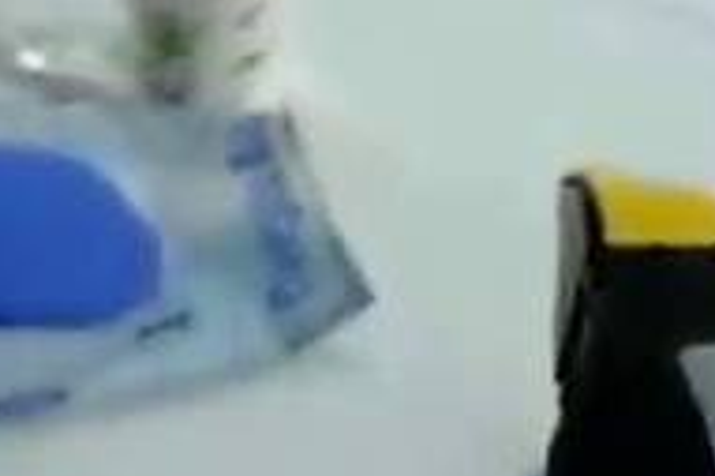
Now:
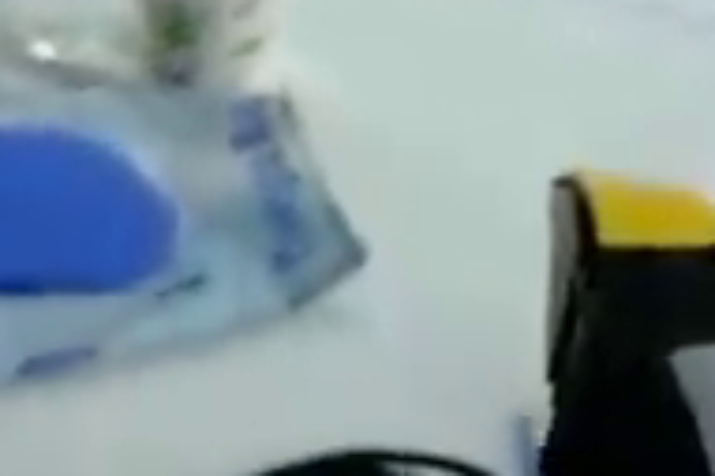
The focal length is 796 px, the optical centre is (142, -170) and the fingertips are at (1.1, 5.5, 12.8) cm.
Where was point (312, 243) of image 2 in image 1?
[312, 280]
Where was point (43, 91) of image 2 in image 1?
[26, 104]
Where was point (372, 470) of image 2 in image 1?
out of view
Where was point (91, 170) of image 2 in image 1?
[75, 191]
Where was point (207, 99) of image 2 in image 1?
[203, 118]
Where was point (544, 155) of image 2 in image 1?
[557, 161]
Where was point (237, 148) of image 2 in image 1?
[234, 168]
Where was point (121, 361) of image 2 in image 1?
[97, 407]
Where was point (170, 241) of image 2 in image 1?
[157, 273]
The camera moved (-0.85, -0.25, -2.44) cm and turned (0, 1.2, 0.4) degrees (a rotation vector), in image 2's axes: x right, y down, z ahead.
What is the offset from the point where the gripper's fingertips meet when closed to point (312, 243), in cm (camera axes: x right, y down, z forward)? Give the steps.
Match in image 1: (312, 280)
Lens distortion: too large to triangulate
Depth ≈ 22.1 cm
Right of the camera ≈ 5.3 cm
Down from the camera ≈ 12.9 cm
Offset = (right, down, depth) - fingertips = (5.3, 12.9, 22.1) - (1.1, 5.5, 12.8) = (4.2, 7.4, 9.3) cm
Between the fingers? no
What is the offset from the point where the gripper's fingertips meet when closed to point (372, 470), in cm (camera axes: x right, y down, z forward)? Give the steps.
Match in image 1: out of view, so can't triangulate
Depth ≈ 15.4 cm
Right of the camera ≈ 6.1 cm
Down from the camera ≈ 17.0 cm
Offset = (right, down, depth) - fingertips = (6.1, 17.0, 15.4) - (1.1, 5.5, 12.8) = (5.0, 11.5, 2.6) cm
Between the fingers? no
